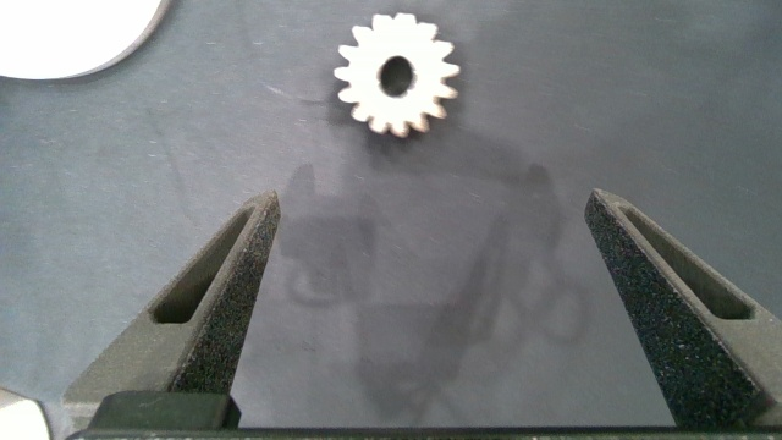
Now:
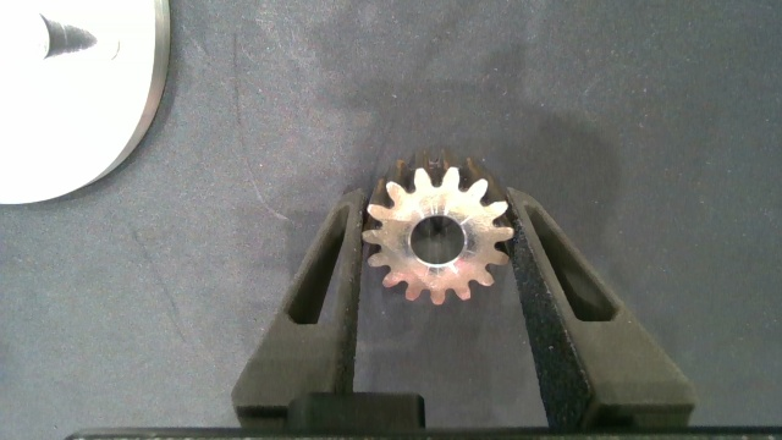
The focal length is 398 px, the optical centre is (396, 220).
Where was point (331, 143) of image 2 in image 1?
[318, 22]
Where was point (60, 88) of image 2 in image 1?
out of view
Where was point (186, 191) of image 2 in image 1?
[196, 69]
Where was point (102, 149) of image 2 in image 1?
[126, 25]
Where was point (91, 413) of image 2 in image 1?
[101, 298]
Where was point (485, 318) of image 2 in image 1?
[447, 180]
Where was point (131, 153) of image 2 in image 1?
[149, 35]
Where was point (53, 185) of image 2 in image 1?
[81, 60]
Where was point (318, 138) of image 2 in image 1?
[307, 18]
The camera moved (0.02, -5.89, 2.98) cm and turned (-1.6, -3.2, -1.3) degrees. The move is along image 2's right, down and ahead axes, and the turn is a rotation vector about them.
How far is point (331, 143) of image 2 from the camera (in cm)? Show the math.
In image 1: (318, 22)
Lens distortion: small
Corrected for the turn = (318, 22) rotated by (1.6, 3.2, 1.3) degrees = (345, 8)
Shift in y = 8 − 143 = -135 px
Pixels from centre = 8 − 220 = -212 px
Depth = (focal length × move down − pixels from centre × move ahead) / shift = (398 × (-5.89) − (-212) × 2.98) / (-135) = (-2344.22 − (-631.76)) / (-135) = -1712.46 / (-135) = 12.7 cm
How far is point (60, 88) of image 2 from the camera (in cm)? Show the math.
In image 1: out of view, so can't triangulate
Depth by eye ≈ 11.8 cm
